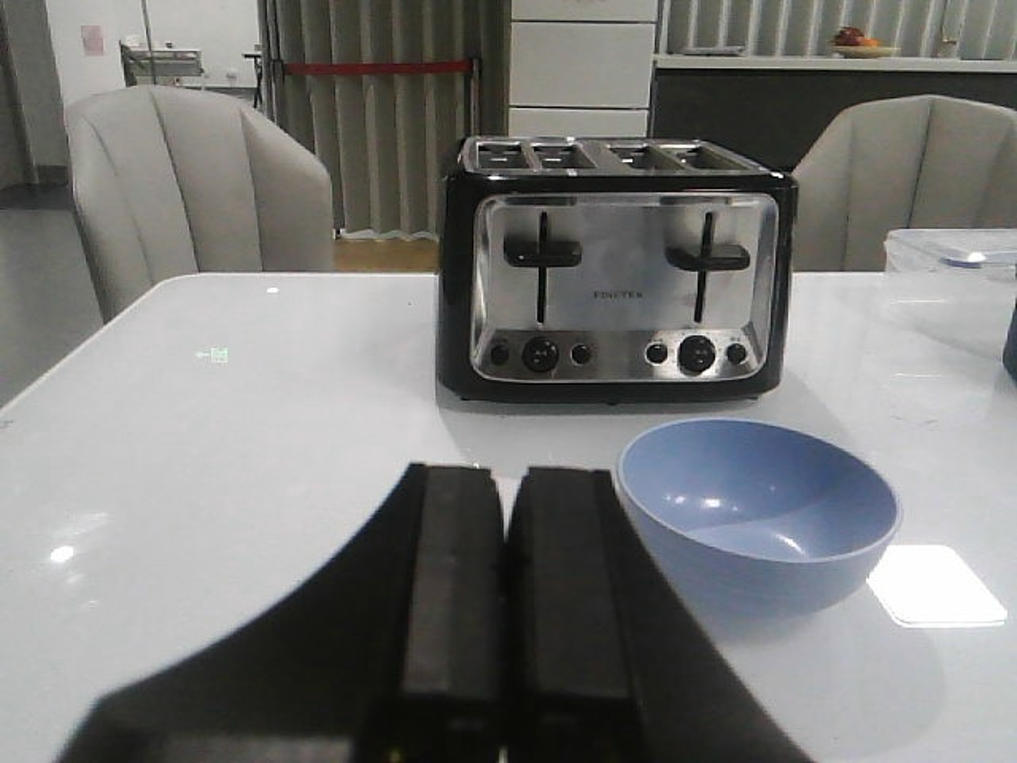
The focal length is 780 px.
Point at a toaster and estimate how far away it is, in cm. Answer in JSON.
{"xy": [617, 269], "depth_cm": 55.2}
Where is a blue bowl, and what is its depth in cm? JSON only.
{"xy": [755, 514], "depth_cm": 44.2}
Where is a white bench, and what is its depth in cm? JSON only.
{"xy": [237, 414], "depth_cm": 57.4}
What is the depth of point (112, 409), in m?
0.578
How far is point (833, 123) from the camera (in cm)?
167.0
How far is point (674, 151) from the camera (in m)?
0.678
